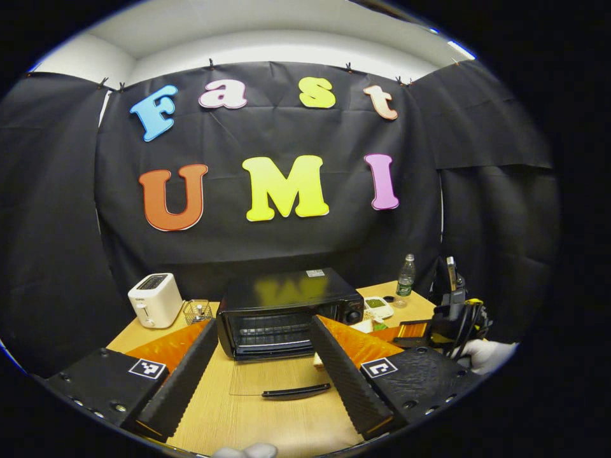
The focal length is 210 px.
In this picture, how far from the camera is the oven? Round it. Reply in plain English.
It's roughly 38cm from the lens.

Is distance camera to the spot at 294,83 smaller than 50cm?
no

